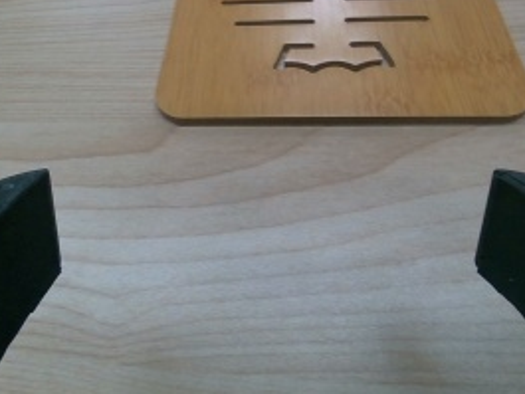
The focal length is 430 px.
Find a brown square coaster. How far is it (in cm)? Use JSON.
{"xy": [337, 20], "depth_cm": 18.3}
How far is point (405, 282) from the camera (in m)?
0.126
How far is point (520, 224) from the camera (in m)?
0.076
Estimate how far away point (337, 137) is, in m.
0.155
